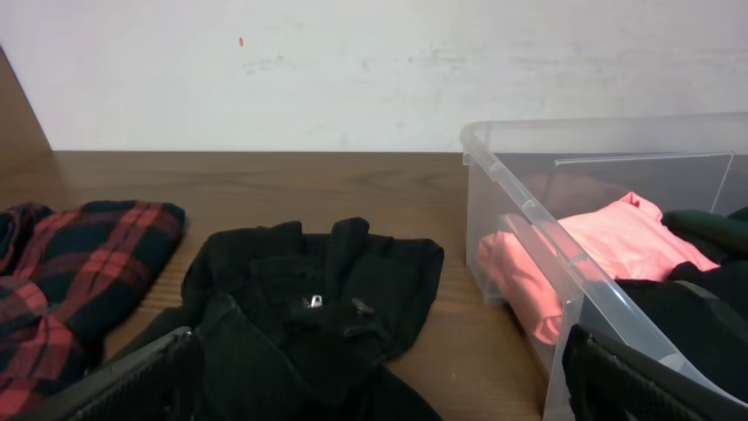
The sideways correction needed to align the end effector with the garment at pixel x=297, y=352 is 4.3 centimetres to the left.
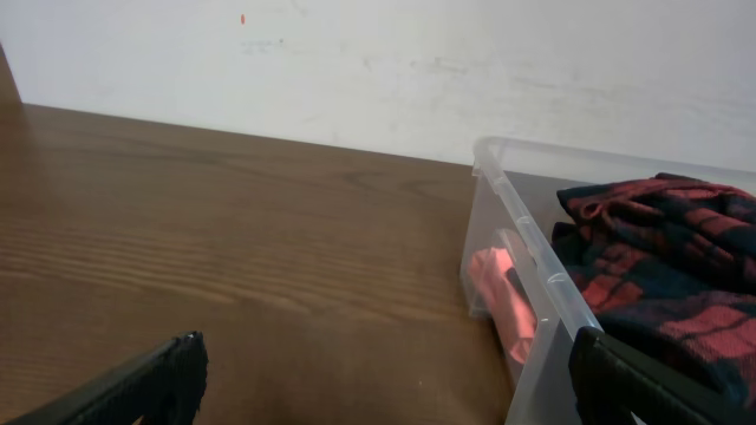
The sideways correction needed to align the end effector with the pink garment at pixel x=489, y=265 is 8.7 centimetres to the right.
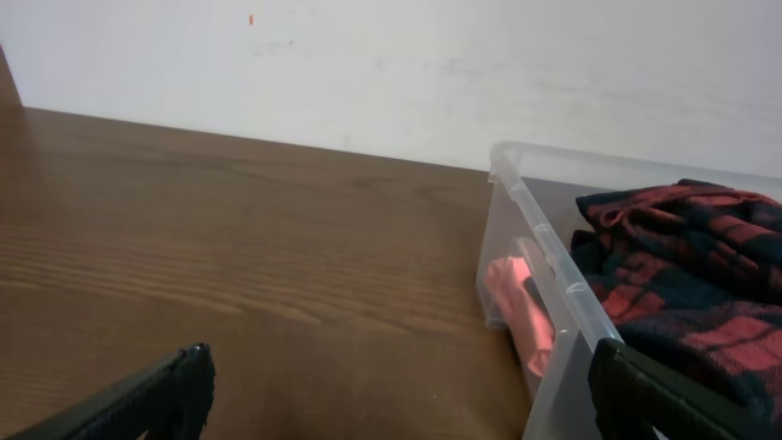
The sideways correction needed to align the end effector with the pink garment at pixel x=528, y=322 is 9.5 centimetres to the right.
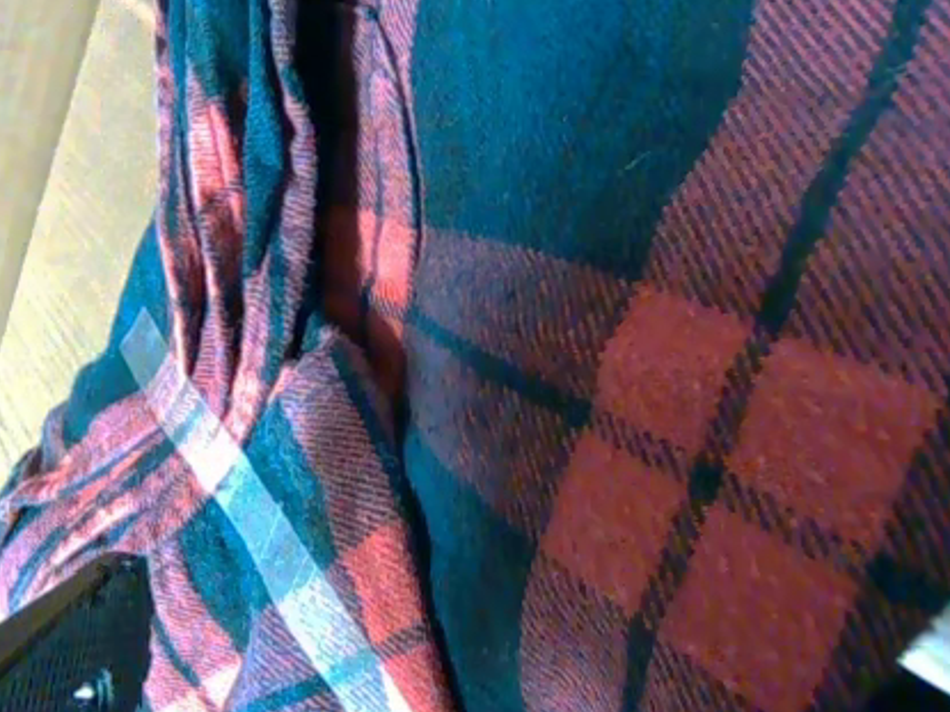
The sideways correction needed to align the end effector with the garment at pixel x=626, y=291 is 2.5 centimetres to the right.
